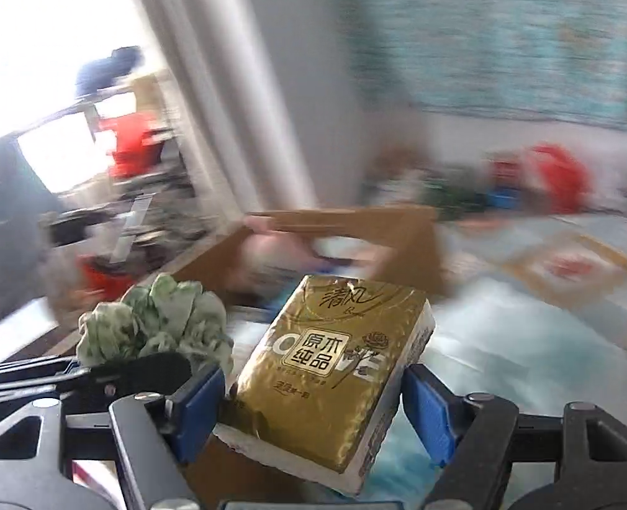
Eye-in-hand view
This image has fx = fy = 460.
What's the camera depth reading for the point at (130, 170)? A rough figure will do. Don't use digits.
Two hundred twelve centimetres.

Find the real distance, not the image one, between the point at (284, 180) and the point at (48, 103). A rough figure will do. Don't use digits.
One hundred sixty-eight centimetres.

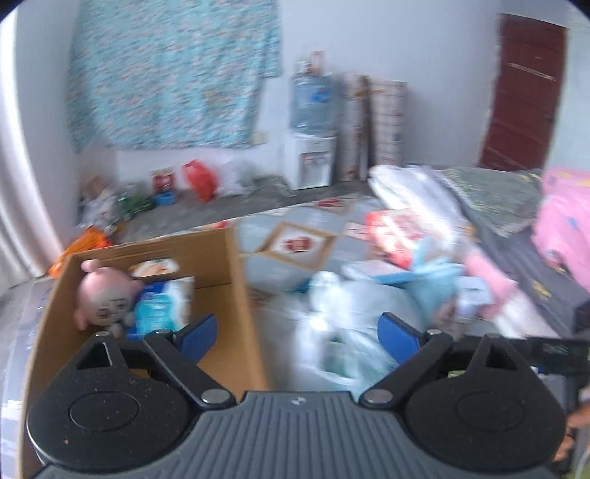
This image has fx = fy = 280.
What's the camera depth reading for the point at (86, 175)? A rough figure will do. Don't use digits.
One hundred thirty-seven centimetres.

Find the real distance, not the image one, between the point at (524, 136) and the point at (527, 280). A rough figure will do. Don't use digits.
Two hundred fifty centimetres.

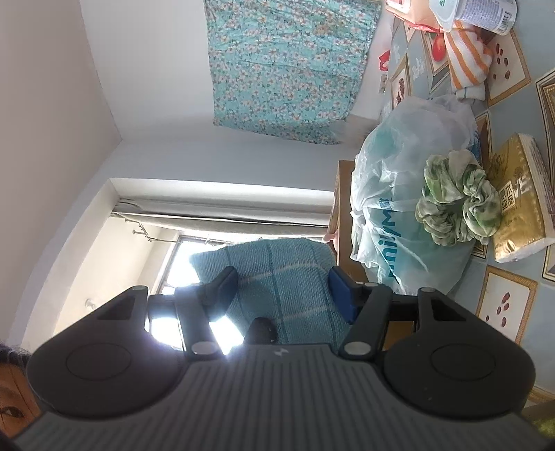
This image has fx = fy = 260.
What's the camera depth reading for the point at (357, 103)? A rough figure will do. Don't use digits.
One hundred eighty-two centimetres.

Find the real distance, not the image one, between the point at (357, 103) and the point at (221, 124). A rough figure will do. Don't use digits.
One hundred sixteen centimetres.

